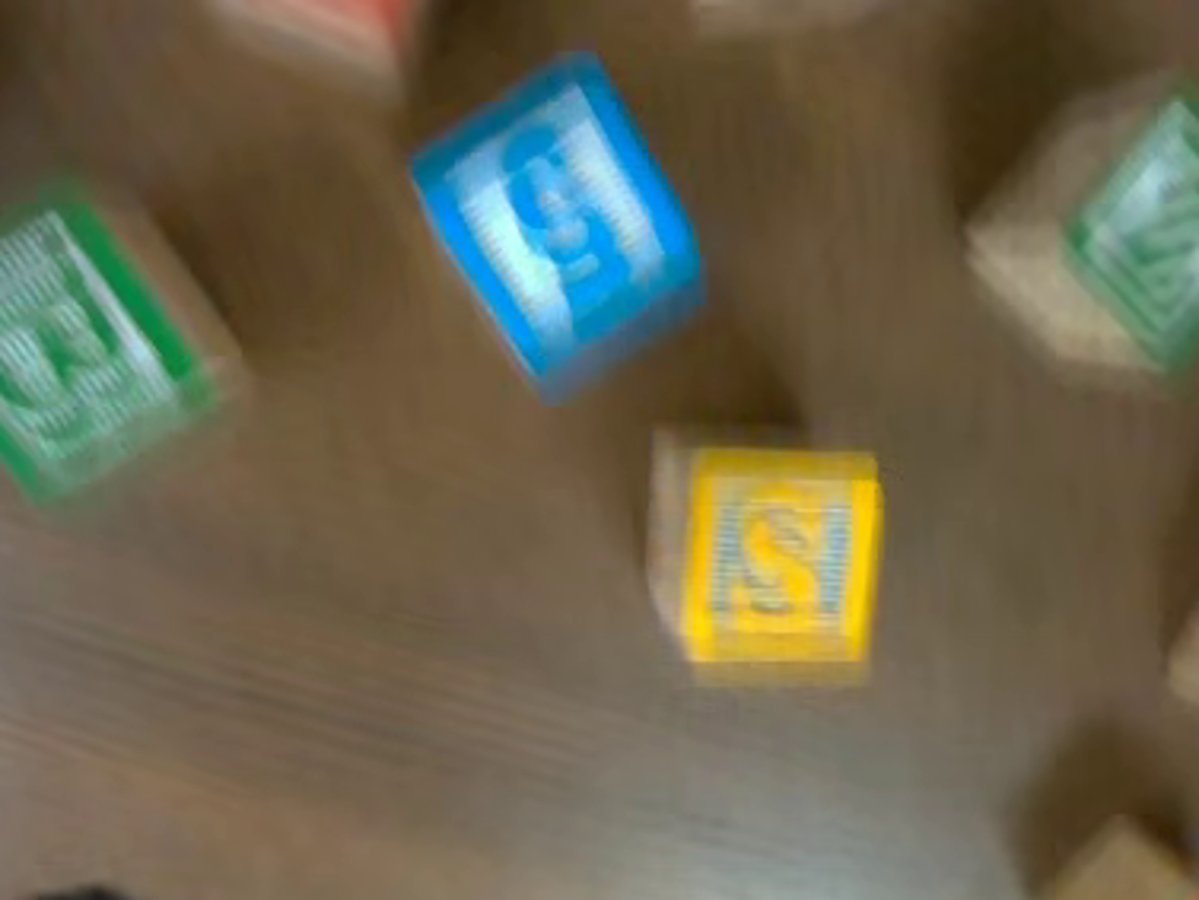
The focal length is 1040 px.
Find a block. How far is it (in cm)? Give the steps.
Position in the image: (554, 211)
Edges: (472, 288), (655, 167)
Span in the image = √((655 - 472)² + (288 - 167)²) = 219 px
True span ≈ 3.1 cm
Distance from the camera = focal length · true span / span in the image = 1040 · 3.1 / 219 = 14.7 cm
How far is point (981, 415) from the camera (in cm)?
19.4
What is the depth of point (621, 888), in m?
0.208
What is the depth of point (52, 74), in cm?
15.4
